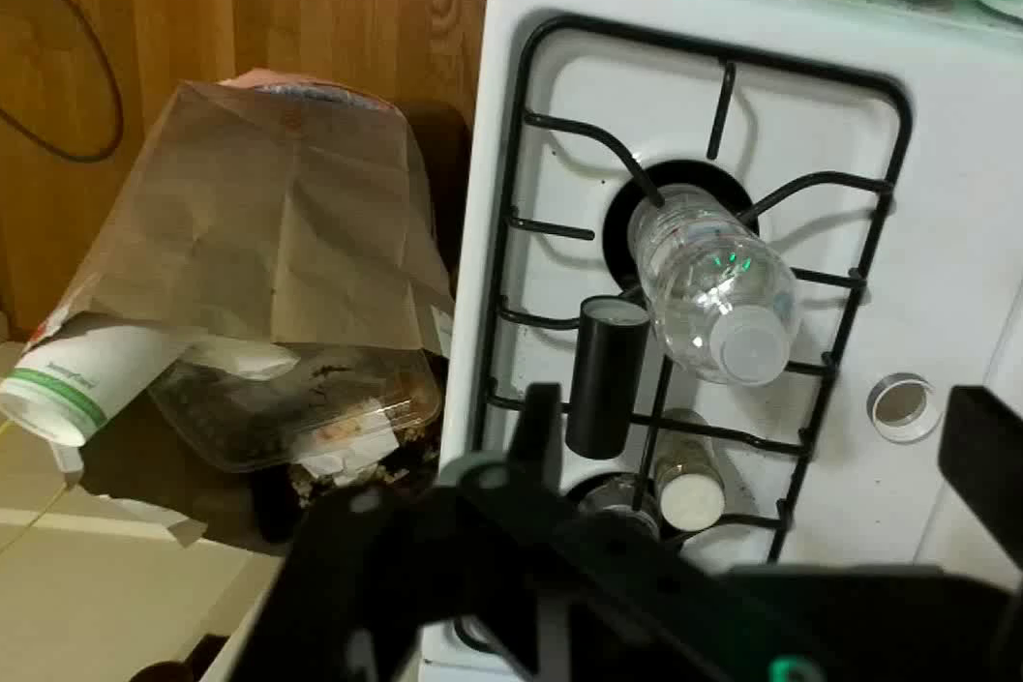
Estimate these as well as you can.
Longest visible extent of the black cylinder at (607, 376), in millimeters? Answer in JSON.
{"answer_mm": 100}
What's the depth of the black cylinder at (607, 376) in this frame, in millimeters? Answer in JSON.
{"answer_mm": 406}
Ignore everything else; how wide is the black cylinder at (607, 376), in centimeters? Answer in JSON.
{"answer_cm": 3.8}
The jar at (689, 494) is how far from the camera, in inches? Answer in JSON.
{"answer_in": 16.9}
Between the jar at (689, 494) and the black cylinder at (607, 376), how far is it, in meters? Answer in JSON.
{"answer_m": 0.091}
